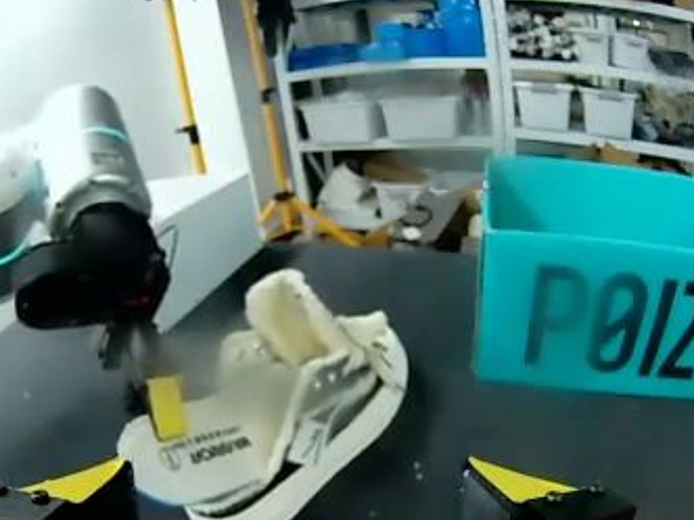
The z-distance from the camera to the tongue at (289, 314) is 34.2 centimetres.
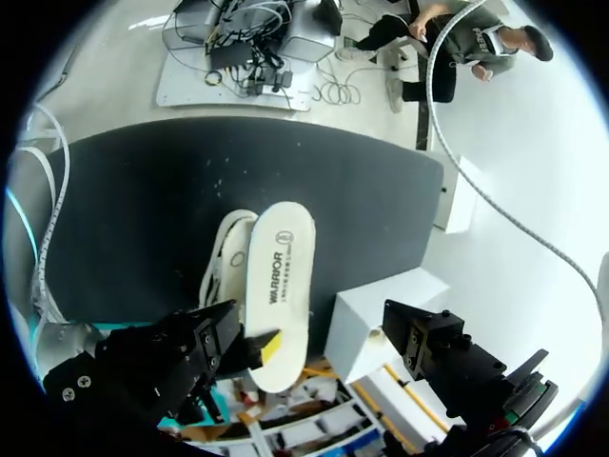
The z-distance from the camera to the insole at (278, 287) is 18.2 centimetres.
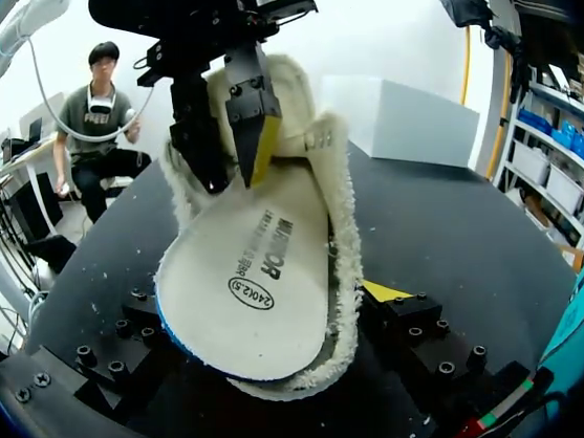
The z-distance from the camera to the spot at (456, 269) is 15.4 centimetres.
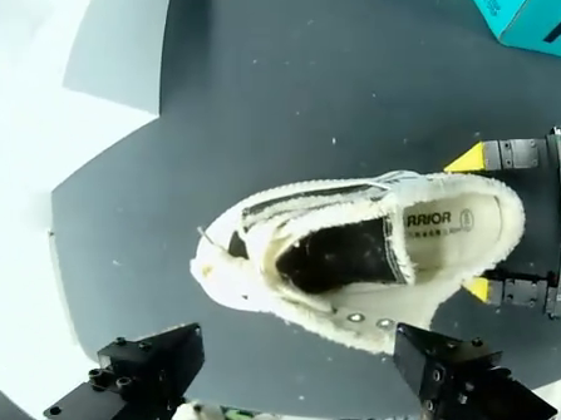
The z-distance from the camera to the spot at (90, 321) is 37.1 centimetres.
